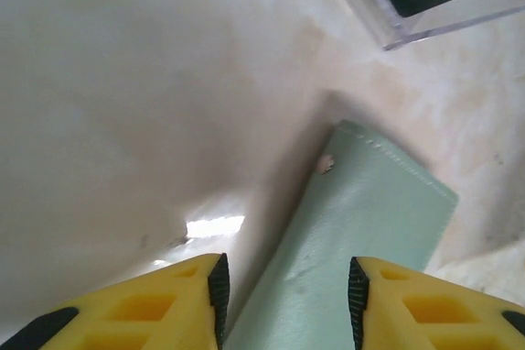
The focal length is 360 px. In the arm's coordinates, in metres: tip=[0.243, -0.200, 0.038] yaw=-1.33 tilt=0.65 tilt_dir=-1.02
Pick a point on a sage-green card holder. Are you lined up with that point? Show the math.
Sage-green card holder: at (366, 220)
Where the gripper would land, going straight down: (241, 232)
Gap right in the picture ≈ 0.041 m
Gap up in the picture ≈ -0.002 m
Picture right, in the arm's axes = (cos(yaw), sin(yaw)) = (cos(-1.33), sin(-1.33)) = (0.238, -0.971)
Picture up, in the arm's axes = (-sin(yaw), cos(yaw)) = (0.971, 0.238)
Move = gap right × picture right + gap up × picture up = 0.041 × (0.238, -0.971) + (-0.002) × (0.971, 0.238) = (0.008, -0.040) m
New position = tip + move = (0.243, -0.200) + (0.008, -0.040) = (0.251, -0.240) m
Distance to move = √(0.008² + (-0.040)²) = 0.041 m
Lined up (within 0.02 m)? 0.041 ≥ 0.02, so no
